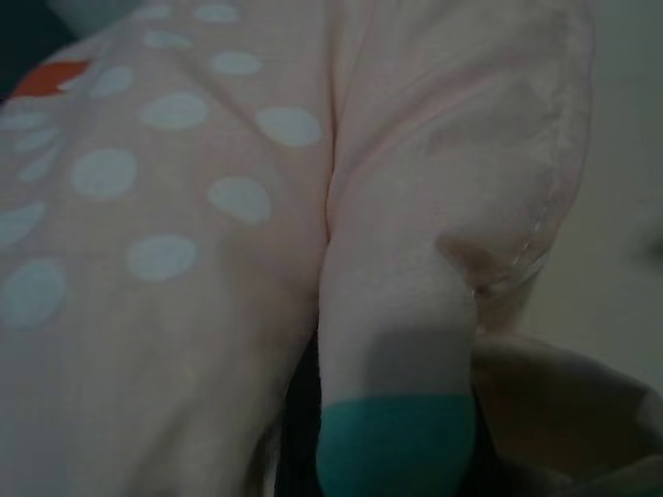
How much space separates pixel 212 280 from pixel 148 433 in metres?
0.025

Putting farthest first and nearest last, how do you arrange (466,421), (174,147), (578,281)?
(578,281)
(174,147)
(466,421)

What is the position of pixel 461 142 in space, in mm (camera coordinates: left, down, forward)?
(-26, -21, 80)

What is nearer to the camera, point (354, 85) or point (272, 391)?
point (272, 391)

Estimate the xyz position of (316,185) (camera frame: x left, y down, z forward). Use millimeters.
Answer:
(3, -14, 92)

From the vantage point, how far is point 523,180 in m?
0.080

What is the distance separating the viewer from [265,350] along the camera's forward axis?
0.072m

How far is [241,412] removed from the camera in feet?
0.216

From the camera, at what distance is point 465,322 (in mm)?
62

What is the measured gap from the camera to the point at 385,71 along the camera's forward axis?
0.312 ft

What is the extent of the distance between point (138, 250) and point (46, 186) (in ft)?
0.093

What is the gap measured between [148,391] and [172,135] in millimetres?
49

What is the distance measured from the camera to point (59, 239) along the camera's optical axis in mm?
73

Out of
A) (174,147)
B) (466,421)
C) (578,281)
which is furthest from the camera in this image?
(578,281)

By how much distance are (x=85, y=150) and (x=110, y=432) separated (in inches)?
2.12

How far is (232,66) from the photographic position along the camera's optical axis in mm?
99

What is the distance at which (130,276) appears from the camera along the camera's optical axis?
0.228 ft

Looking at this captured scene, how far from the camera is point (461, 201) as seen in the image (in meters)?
0.073

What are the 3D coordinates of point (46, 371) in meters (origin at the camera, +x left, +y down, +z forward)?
(0.043, 0.018, 0.064)

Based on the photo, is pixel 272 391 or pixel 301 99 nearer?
pixel 272 391

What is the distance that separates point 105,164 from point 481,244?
0.235ft

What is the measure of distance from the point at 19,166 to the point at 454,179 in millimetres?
99

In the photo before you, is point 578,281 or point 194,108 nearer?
point 194,108
